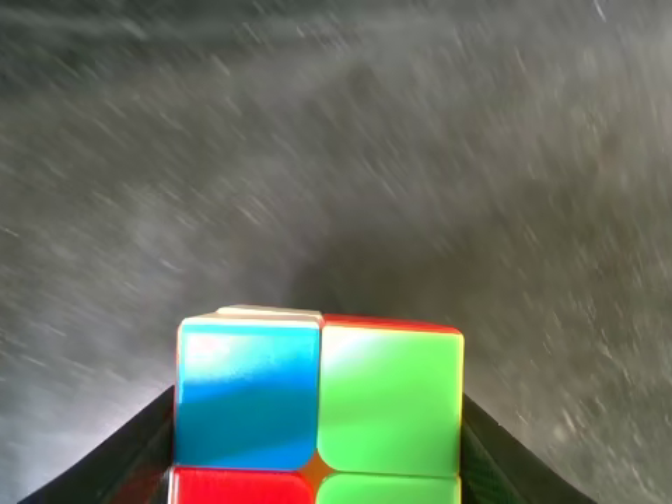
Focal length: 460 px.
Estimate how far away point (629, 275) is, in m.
0.172
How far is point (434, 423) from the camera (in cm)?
8.7
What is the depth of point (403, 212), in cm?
17.8
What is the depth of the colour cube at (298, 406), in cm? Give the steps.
True size ≈ 5.4 cm
Edges: (176, 403), (459, 410)
Size in the image = sqrt((459 - 176)^2 + (410 - 403)^2) = 283 px
Depth = focal length * true size / size in the image = 460 * 5.4 / 283 = 8.8 cm
